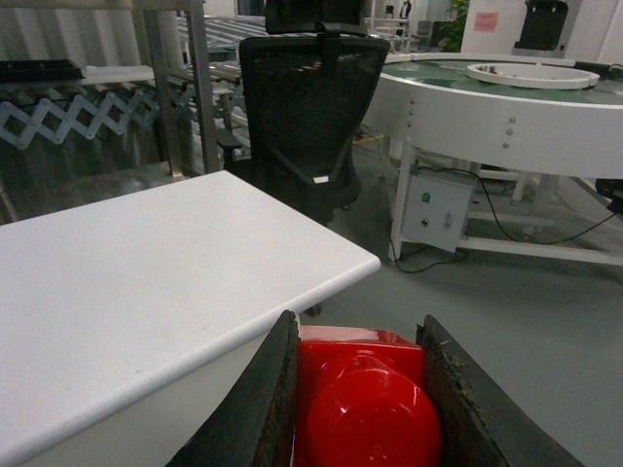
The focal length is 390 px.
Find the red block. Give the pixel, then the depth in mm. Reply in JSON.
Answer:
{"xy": [362, 404], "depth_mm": 71}

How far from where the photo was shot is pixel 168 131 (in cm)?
150.0

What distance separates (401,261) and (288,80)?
1.12 meters

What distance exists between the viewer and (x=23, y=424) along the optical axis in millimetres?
360

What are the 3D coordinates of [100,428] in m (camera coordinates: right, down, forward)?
(-0.221, 0.190, 0.400)

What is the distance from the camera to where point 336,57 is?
1179 mm

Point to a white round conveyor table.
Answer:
[486, 108]

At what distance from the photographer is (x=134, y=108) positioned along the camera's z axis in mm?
1625

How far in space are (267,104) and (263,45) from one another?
0.17 m

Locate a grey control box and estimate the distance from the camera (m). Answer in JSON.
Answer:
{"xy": [438, 208], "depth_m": 1.698}

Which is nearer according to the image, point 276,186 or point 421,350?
point 421,350

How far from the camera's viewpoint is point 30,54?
1.84 meters

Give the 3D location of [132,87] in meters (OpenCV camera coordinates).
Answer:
(-0.782, -0.665, 1.655)

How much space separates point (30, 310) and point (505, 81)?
1995 mm

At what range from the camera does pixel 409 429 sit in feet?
0.23

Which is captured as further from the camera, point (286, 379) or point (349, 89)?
point (349, 89)

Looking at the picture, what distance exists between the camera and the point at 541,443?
63mm

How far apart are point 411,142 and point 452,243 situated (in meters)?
0.49

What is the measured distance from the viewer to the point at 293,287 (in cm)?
54.7
